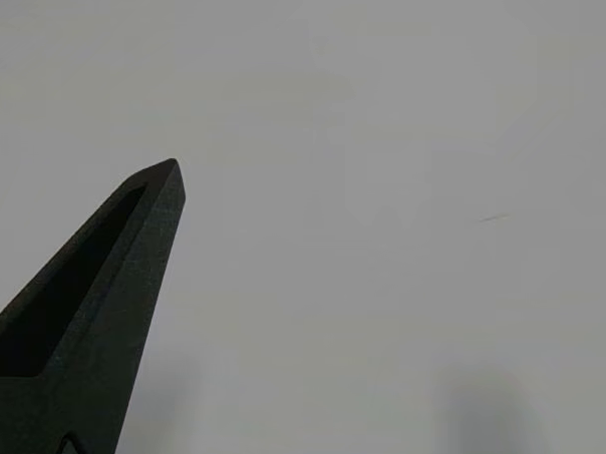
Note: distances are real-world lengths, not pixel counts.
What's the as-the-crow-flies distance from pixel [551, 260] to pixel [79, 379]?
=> 0.210 metres
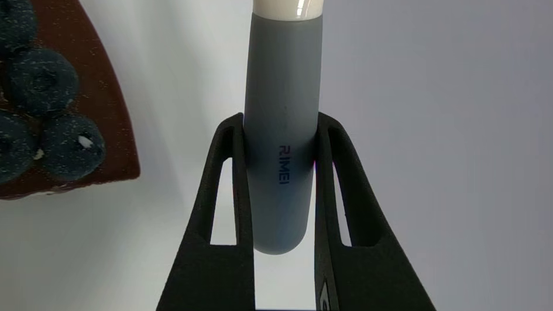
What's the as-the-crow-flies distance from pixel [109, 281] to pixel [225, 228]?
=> 0.079 metres
